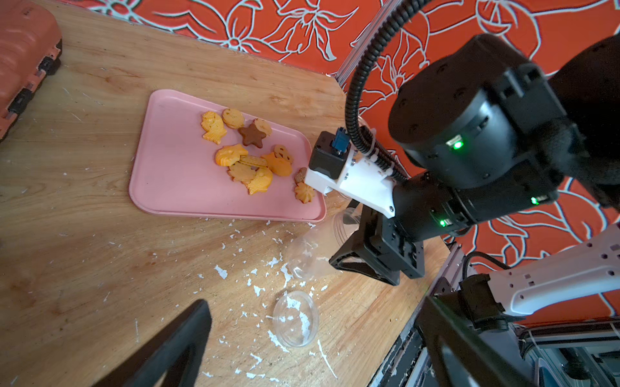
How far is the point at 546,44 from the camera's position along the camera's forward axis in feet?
1.715

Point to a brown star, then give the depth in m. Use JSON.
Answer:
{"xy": [252, 134], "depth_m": 0.420}

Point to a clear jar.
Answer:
(310, 254)

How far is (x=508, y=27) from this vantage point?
1.840ft

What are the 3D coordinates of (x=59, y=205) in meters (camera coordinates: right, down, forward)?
(-0.271, 0.019, 0.231)

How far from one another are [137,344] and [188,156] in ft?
0.756

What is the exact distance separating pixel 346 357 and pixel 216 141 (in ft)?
1.261

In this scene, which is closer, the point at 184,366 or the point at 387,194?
the point at 184,366

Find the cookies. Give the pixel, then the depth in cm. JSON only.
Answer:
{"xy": [248, 167], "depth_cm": 37.7}

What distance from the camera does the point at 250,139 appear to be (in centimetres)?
41.0

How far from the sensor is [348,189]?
20.1cm

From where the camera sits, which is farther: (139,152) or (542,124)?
(139,152)

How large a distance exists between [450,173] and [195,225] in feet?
0.989

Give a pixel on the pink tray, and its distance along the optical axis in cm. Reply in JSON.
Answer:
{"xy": [168, 180], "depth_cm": 30.4}

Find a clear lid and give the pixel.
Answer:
(295, 318)

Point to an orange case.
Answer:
(23,61)

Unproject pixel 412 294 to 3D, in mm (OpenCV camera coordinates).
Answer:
(214, 218, 471)

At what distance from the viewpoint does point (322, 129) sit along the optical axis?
2.015ft

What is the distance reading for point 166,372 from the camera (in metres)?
0.075

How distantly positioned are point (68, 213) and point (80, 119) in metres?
0.130

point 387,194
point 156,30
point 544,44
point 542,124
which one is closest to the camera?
point 542,124

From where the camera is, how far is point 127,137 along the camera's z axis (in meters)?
0.306

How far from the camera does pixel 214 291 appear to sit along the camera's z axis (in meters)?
0.270
